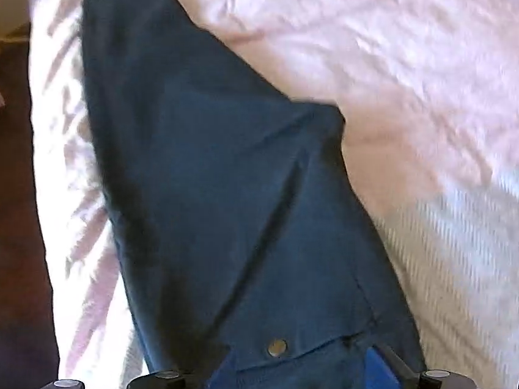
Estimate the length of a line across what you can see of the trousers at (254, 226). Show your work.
Physical span ~ 21.1 cm
Endpoints: (121, 274), (353, 192)
Span in the image = sqrt((353 - 121)**2 + (274 - 192)**2) = 246 px
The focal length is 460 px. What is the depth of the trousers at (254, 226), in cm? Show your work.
Distance = focal length * physical span / span in the image = 460 * 21.1 / 246 = 39.5 cm
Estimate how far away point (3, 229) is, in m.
1.15
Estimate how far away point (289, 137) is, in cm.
41.6
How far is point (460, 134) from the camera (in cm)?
45.7
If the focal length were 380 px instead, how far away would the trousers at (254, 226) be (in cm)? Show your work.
Distance = focal length * physical span / span in the image = 380 * 21.1 / 246 = 32.6 cm
